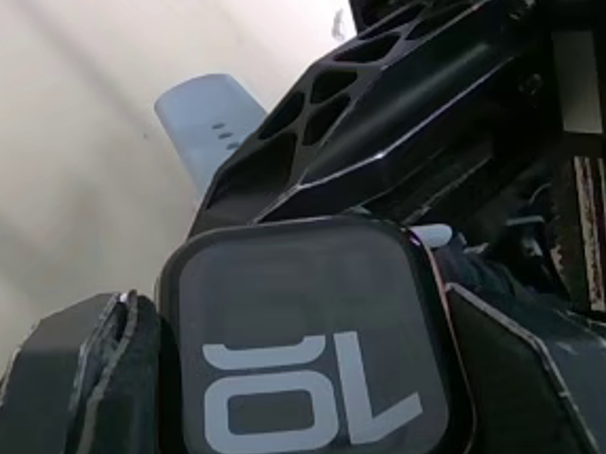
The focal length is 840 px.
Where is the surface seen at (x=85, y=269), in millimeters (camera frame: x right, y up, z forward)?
(-54, -11, 198)

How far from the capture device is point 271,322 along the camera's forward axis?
95mm

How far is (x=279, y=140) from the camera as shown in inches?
5.03

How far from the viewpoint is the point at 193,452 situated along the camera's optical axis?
0.271 feet

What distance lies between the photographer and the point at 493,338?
85 mm

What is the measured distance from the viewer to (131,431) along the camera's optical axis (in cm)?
7.0

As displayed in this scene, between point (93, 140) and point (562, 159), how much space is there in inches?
5.31

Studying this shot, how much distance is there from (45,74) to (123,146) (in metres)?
0.031

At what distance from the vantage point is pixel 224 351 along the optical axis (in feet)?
0.302

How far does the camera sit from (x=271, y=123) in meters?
0.133

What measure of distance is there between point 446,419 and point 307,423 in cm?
1.4

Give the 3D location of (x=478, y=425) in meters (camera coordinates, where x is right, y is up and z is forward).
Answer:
(0.018, -0.021, 0.086)

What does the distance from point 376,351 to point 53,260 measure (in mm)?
119

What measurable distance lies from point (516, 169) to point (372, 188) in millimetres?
37

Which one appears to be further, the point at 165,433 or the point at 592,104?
the point at 592,104

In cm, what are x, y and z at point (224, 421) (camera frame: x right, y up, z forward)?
(-0.8, -2.1, 8.6)

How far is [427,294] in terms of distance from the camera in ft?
0.319

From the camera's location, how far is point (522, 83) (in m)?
0.138

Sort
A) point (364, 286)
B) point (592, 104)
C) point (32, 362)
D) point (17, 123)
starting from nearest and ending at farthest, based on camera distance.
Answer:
1. point (32, 362)
2. point (364, 286)
3. point (592, 104)
4. point (17, 123)

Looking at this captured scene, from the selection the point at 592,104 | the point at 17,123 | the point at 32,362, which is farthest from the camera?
the point at 17,123

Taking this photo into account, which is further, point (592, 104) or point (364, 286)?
point (592, 104)

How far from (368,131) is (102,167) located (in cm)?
12.6

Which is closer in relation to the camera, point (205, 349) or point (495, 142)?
point (205, 349)
